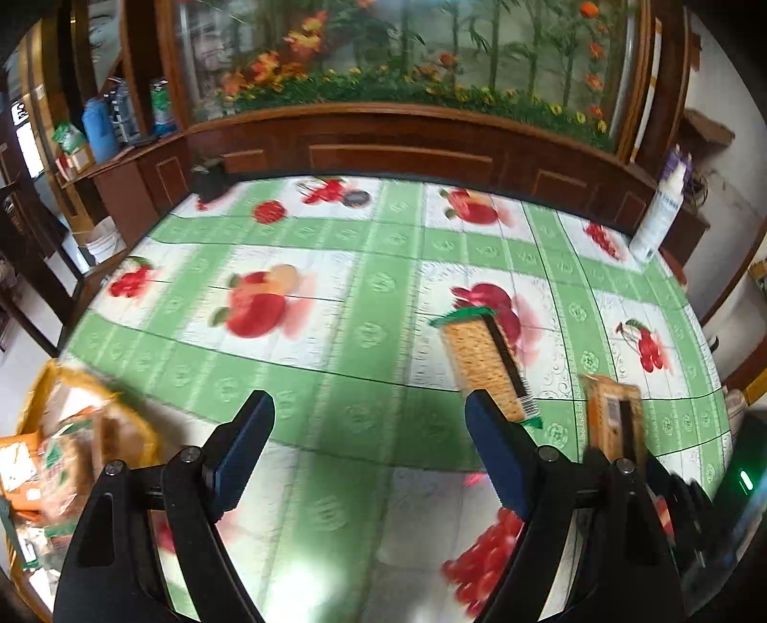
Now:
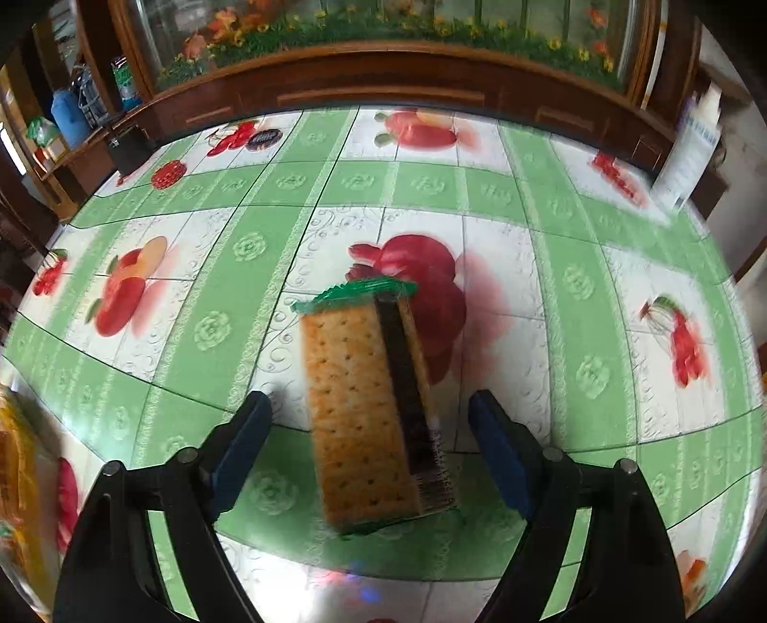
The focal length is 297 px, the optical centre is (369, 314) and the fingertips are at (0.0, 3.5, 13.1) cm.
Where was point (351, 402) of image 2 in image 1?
[483, 366]
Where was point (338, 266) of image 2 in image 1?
[447, 299]
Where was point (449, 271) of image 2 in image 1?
[508, 305]
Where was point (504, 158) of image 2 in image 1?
[529, 231]
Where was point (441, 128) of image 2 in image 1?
[486, 206]
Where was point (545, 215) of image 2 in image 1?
[556, 271]
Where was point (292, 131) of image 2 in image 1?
[379, 196]
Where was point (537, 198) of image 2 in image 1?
[550, 260]
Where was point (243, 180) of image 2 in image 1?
[354, 232]
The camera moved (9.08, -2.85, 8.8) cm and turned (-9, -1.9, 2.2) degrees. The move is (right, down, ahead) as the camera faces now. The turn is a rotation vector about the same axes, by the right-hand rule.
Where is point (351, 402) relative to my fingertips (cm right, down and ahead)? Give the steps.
Same point in image 1: (483, 366)
Lens distortion: too large to triangulate
Depth by eye ≈ 10.1 cm
Right of the camera = (x − centre x) × depth ÷ focal length = (351 − 369) × 10.1 ÷ 297 = -0.6 cm
Down from the camera = (y − centre y) × depth ÷ focal length = (402 − 314) × 10.1 ÷ 297 = 3.0 cm
From the fingertips = (right, down, depth) − fingertips = (-0.6, 3.0, 10.1) − (0.0, 3.5, 13.1) = (-0.6, -0.5, -3.0) cm
Between the fingers? maybe
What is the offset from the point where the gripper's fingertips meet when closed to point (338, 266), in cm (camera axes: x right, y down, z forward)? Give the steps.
Same point in image 1: (447, 299)
Lens distortion: small
Corrected for the turn = (447, 299) rotated by (9, 1.9, -2.2) degrees = (458, 248)
Disparity in x = 458 − 338 = 120 px
Pixels from centre = 458 − 369 = 89 px
Depth = (focal length × move right − pixels from centre × move ahead) ÷ disparity = (297 × 9.08 − 89 × 8.8) ÷ 120 = (2696.76 − 783.2) ÷ 120 = 1913.56 ÷ 120 = 15.9 cm
Right of the camera = (x − centre x) × depth ÷ focal length = (338 − 369) × 15.9 ÷ 297 = -1.7 cm
Down from the camera = (y − centre y) × depth ÷ focal length = (266 − 314) × 15.9 ÷ 297 = -2.6 cm
From the fingertips = (right, down, depth) − fingertips = (-1.7, -2.6, 15.9) − (0.0, 3.5, 13.1) = (-1.7, -6.1, 2.8) cm
Between the fingers? no
